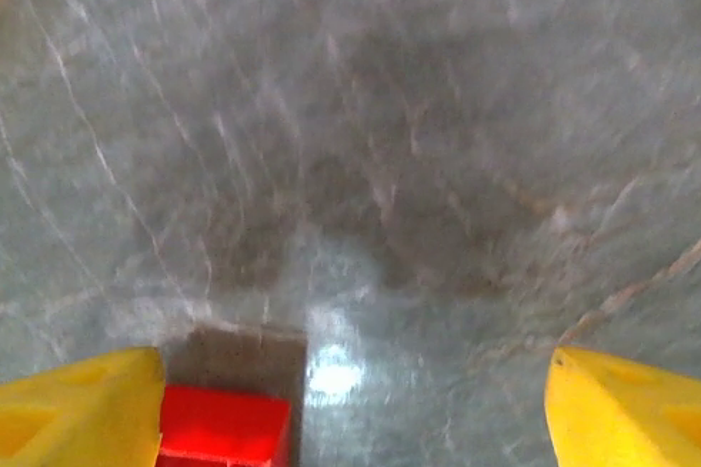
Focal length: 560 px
> What lateral offset separates the red brick located at (212, 454) from the gripper's fingertips?
From here, 27 millimeters left.
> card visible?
No.
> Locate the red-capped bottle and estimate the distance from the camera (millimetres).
No red-capped bottle in view, so I can't say.
